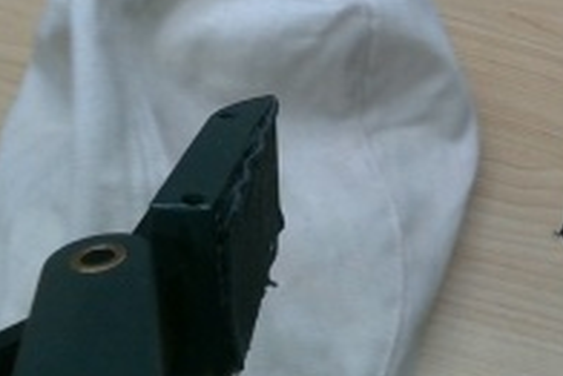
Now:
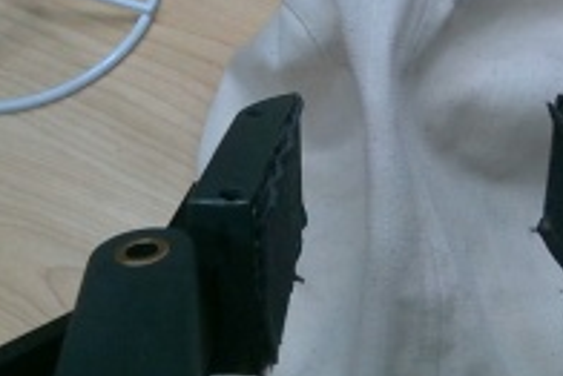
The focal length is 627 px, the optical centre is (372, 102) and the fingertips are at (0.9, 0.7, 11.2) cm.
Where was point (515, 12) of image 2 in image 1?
out of view
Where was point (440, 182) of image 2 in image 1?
[185, 112]
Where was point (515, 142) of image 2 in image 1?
[252, 70]
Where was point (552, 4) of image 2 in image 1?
out of view
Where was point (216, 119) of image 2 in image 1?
[19, 109]
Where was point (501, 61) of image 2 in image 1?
[235, 1]
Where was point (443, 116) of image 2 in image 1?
[182, 52]
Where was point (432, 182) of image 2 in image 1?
[173, 110]
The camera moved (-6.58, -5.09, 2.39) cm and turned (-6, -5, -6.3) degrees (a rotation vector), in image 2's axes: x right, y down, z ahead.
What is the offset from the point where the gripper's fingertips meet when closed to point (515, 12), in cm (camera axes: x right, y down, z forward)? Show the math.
In image 1: out of view, so can't triangulate
Estimated depth ≈ 21.1 cm
Right of the camera = (x - centre x) · depth / focal length = (515 - 372) · 21.1 / 627 = 4.8 cm
Down from the camera = (y - centre y) · depth / focal length = (12 - 102) · 21.1 / 627 = -3.0 cm
From the fingertips = (right, down, depth) - fingertips = (4.8, -3.0, 21.1) - (0.9, 0.7, 11.2) = (3.9, -3.7, 9.9) cm
Is that point where the fingertips would close? no
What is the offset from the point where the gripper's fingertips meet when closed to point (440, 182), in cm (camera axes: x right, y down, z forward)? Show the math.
In image 1: (185, 112)
Lens distortion: small
With the camera's turn undone = (185, 112) rotated by (6, 5, 6.3) degrees = (246, 29)
Shift in x = 246 - 440 = -194 px
Pixels from centre = 246 - 372 = -126 px
Depth = (focal length · move right - pixels from centre · move ahead) / shift = (627 · (-6.58) - (-126) · 2.39) / (-194) = (-4125.66 - (-301.14)) / (-194) = -3824.52 / (-194) = 19.7 cm
Right of the camera = (x - centre x) · depth / focal length = (440 - 372) · 19.7 / 627 = 2.1 cm
Down from the camera = (y - centre y) · depth / focal length = (182 - 102) · 19.7 / 627 = 2.5 cm
From the fingertips = (right, down, depth) - fingertips = (2.1, 2.5, 19.7) - (0.9, 0.7, 11.2) = (1.2, 1.8, 8.5) cm
Is that point where the fingertips would close? no
